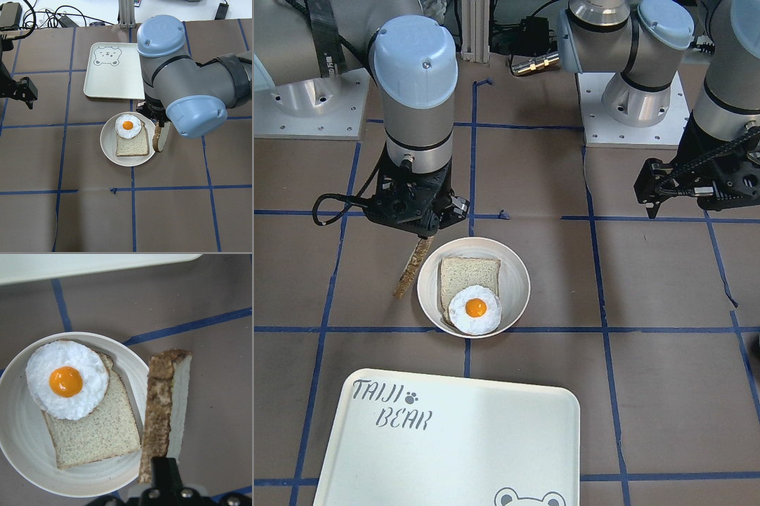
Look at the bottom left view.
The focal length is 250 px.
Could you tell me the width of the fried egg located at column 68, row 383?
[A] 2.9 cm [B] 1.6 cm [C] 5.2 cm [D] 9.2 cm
[D]
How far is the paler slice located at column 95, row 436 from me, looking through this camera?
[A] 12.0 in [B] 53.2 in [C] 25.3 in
[A]
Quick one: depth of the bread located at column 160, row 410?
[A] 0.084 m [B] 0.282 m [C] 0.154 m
[C]
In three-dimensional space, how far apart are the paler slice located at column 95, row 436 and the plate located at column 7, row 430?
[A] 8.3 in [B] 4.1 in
[B]
